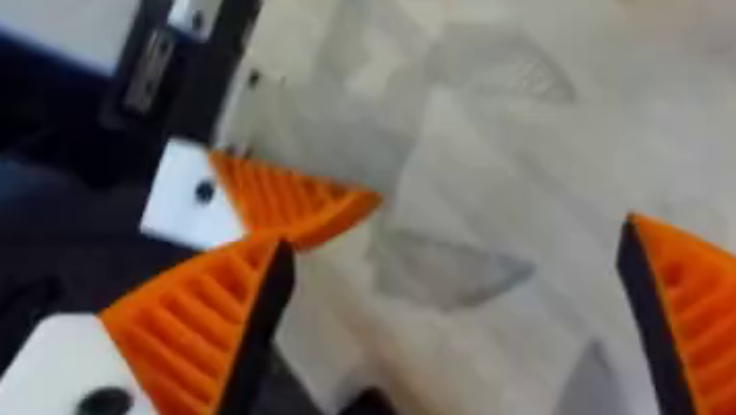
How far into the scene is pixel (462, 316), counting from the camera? Roughly 44.4 centimetres.
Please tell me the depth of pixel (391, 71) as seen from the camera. Roughly 50.2 centimetres from the viewpoint.
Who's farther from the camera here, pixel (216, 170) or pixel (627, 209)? The more distant is pixel (627, 209).
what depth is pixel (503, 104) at The camera is 45.6 centimetres from pixel (503, 104).
